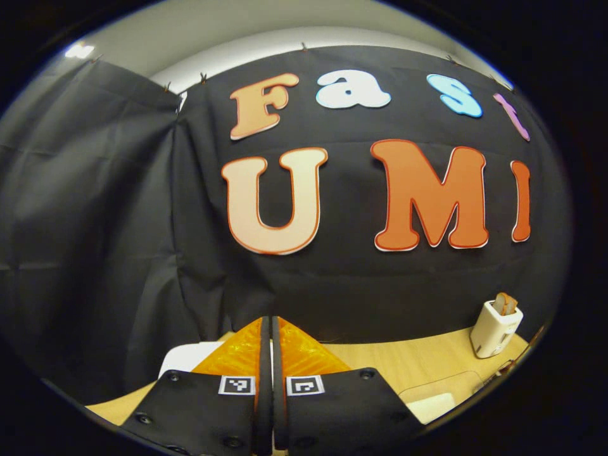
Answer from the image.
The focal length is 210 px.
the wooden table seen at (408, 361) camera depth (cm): 45
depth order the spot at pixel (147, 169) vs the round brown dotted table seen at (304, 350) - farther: not visible
